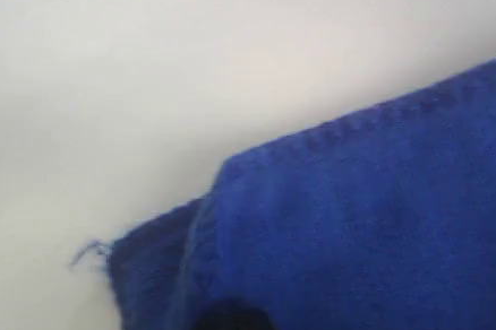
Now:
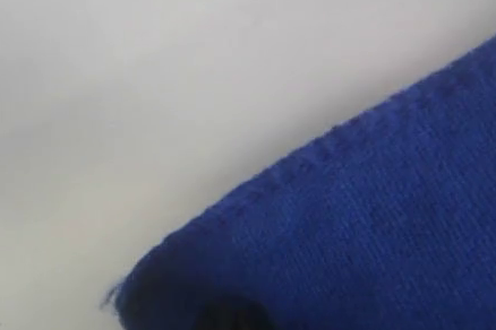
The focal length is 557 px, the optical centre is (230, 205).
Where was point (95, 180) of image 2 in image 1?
out of view
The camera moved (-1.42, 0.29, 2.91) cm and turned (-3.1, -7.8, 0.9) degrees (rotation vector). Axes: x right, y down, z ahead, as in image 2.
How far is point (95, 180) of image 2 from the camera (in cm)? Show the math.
In image 1: out of view, so can't triangulate
Depth ≈ 14.5 cm
